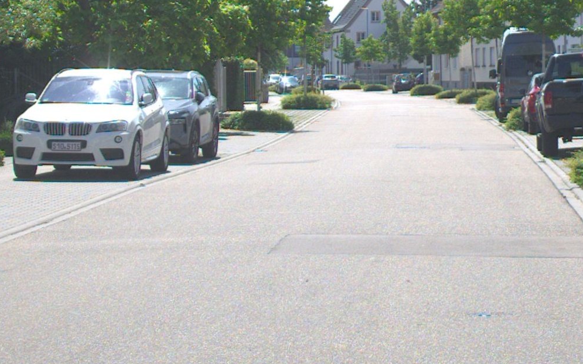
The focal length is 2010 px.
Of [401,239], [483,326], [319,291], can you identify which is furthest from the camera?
[401,239]

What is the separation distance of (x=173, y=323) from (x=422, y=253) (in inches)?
198

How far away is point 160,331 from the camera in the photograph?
12677 mm

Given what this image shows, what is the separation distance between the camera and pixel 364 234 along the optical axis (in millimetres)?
19377

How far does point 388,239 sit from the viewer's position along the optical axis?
18.9 m

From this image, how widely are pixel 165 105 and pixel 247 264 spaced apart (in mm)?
15155

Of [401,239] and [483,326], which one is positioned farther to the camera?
[401,239]

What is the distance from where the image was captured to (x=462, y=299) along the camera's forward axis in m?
14.3

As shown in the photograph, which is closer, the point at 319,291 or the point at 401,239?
the point at 319,291

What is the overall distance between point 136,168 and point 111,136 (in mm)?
749

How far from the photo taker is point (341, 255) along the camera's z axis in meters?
17.5

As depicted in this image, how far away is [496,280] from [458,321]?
268cm

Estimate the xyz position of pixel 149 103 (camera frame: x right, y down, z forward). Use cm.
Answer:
(-218, -120, 3103)

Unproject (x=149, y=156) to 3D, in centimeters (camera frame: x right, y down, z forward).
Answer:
(-212, -38, 3011)

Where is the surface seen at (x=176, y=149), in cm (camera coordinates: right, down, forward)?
(-187, -53, 3257)

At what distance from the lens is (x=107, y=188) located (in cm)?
2794

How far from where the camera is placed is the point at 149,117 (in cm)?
3036

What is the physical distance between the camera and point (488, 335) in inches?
490

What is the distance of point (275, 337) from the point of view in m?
12.1

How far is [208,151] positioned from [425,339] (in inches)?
975

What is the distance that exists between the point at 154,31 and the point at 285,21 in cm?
999

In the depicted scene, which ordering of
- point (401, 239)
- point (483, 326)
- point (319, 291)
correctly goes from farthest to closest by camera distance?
1. point (401, 239)
2. point (319, 291)
3. point (483, 326)
